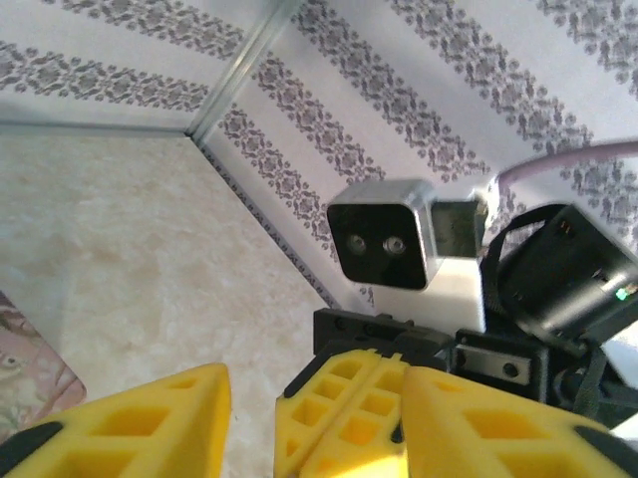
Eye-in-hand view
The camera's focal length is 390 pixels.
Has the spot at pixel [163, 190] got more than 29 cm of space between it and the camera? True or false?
True.
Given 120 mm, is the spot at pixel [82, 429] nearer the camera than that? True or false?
True.
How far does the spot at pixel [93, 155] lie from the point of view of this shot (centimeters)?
The camera is 60.8 cm from the spot at pixel [93, 155].
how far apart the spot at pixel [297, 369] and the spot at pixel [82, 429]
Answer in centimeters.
My estimate is 56.2 cm.
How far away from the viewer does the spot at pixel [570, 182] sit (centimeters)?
Around 61.3 cm.
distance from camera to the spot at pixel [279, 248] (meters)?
Maybe 0.784 m.
